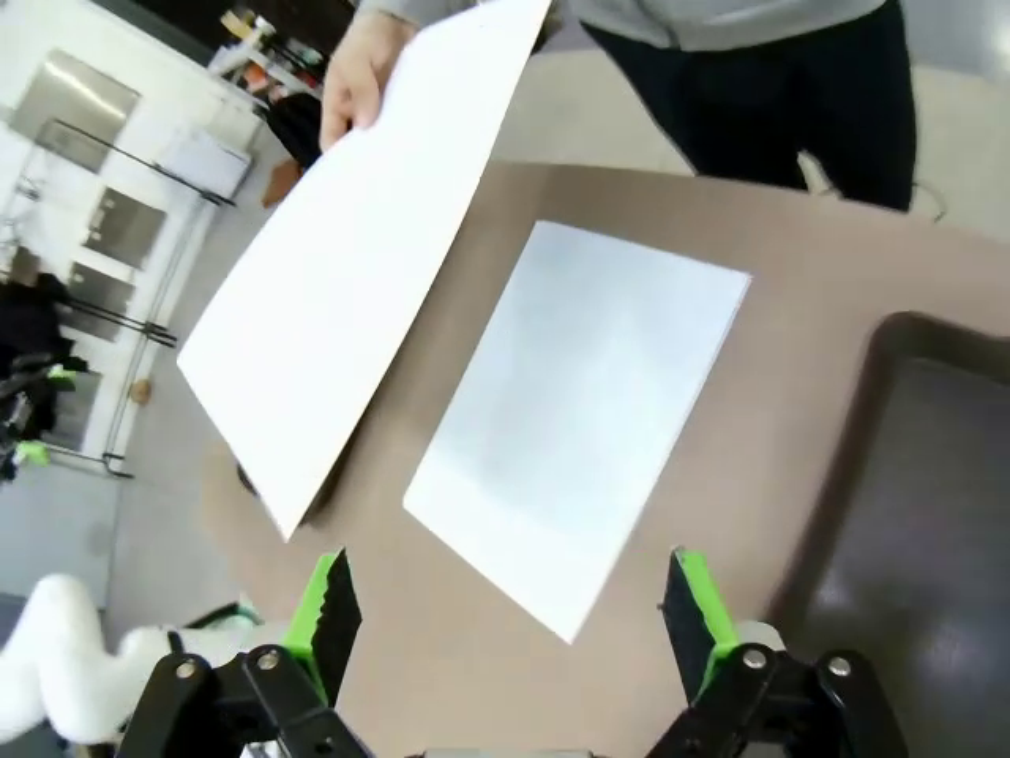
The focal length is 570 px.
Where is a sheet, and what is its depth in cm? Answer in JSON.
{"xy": [587, 371], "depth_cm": 44.5}
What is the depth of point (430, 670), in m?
0.457
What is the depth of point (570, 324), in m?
0.466
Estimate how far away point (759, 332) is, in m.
0.368
